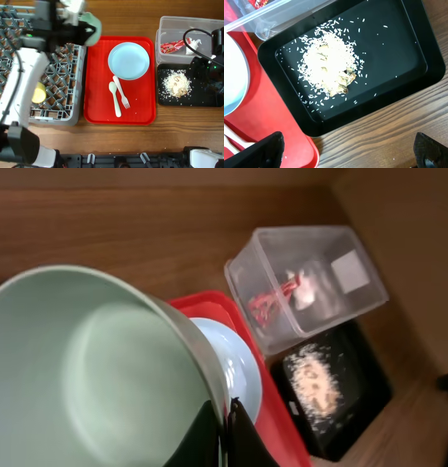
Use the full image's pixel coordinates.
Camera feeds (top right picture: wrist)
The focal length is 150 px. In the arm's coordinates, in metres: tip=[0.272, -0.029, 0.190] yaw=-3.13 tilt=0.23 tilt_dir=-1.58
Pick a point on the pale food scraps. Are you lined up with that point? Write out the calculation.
Pale food scraps: at (329, 65)
Where the gripper would land: (348, 82)
Gap right in the picture ≈ -0.036 m
Gap up in the picture ≈ 0.030 m
Picture right, in the arm's axes = (cos(yaw), sin(yaw)) = (cos(-3.13), sin(-3.13)) = (-1.000, -0.012)
Picture up, in the arm's axes = (-sin(yaw), cos(yaw)) = (0.012, -1.000)
Move = gap right × picture right + gap up × picture up = -0.036 × (-1.000, -0.012) + 0.030 × (0.012, -1.000) = (0.036, -0.030) m
Target = tip + move = (0.272, -0.029) + (0.036, -0.030) = (0.308, -0.059) m
Distance to move = √(0.036² + (-0.030)²) = 0.047 m
Lined up (within 0.02 m)? 0.047 ≥ 0.02, so no
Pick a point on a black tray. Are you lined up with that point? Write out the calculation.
Black tray: at (401, 46)
Where the gripper would land: (348, 82)
Gap right in the picture ≈ 0.095 m
Gap up in the picture ≈ 0.065 m
Picture right, in the arm's axes = (cos(yaw), sin(yaw)) = (cos(-3.13), sin(-3.13)) = (-1.000, -0.012)
Picture up, in the arm's axes = (-sin(yaw), cos(yaw)) = (0.012, -1.000)
Move = gap right × picture right + gap up × picture up = 0.095 × (-1.000, -0.012) + 0.065 × (0.012, -1.000) = (-0.094, -0.066) m
Target = tip + move = (0.272, -0.029) + (-0.094, -0.066) = (0.178, -0.095) m
Distance to move = √((-0.094)² + (-0.066)²) = 0.115 m
Lined up (within 0.02 m)? 0.115 ≥ 0.02, so no
